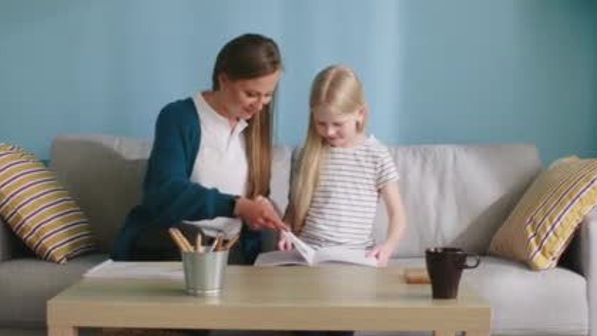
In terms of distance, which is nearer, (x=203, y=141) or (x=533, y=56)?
(x=203, y=141)

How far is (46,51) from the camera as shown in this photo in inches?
135

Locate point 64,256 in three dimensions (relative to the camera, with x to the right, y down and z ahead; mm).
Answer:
(-701, 267, 2771)

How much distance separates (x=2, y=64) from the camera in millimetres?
3433

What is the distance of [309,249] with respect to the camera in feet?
7.41

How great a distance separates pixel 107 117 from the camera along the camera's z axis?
344 centimetres

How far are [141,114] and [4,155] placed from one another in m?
0.68

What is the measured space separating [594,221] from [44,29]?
2068 mm

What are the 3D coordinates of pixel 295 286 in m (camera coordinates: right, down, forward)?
(-0.01, 0.24, 1.90)

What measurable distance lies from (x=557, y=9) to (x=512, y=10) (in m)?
0.17

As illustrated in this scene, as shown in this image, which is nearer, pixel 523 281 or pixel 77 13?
pixel 523 281

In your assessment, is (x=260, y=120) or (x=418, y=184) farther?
(x=418, y=184)

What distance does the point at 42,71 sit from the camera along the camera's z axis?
11.3ft

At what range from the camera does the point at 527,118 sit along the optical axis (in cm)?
345

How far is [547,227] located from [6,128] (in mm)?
1999

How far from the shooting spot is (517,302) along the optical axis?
8.43 ft

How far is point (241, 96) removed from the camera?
2425 mm

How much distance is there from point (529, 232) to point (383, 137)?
89 cm

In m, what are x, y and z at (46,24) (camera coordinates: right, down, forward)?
(-0.94, -0.54, 3.43)

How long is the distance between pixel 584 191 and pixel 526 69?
2.95 ft

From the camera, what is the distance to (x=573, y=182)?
269cm
